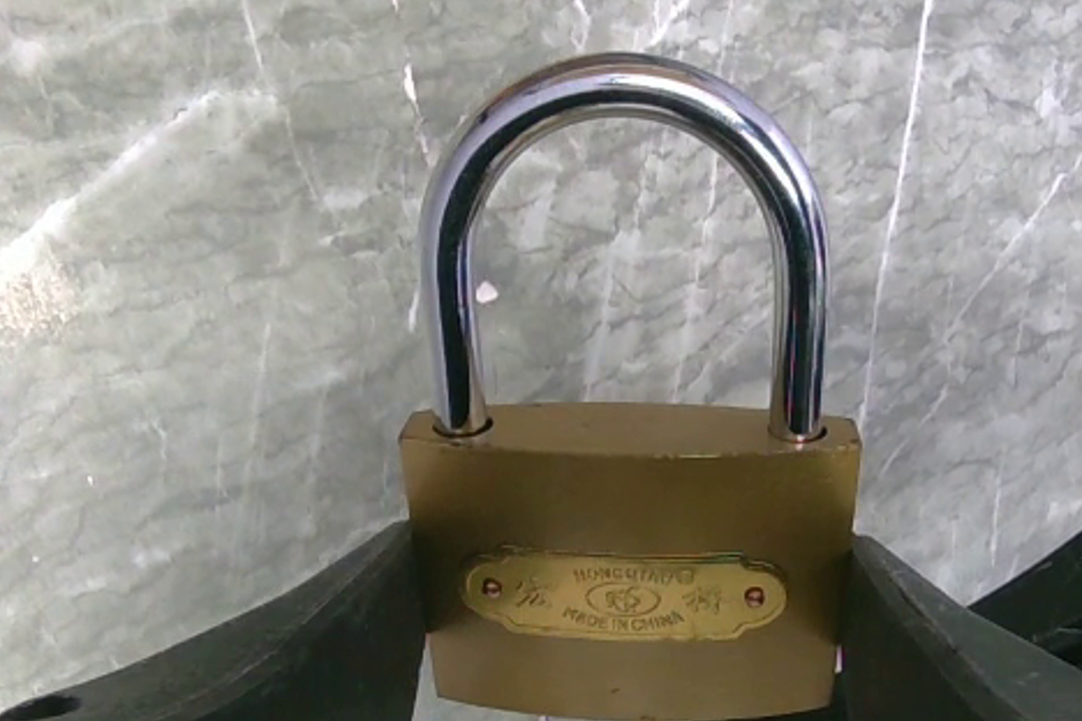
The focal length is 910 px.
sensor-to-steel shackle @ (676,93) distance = 12 centimeters
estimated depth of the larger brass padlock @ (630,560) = 13 centimeters
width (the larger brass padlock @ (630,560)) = 6 centimeters
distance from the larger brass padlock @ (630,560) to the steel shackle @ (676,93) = 7 centimeters
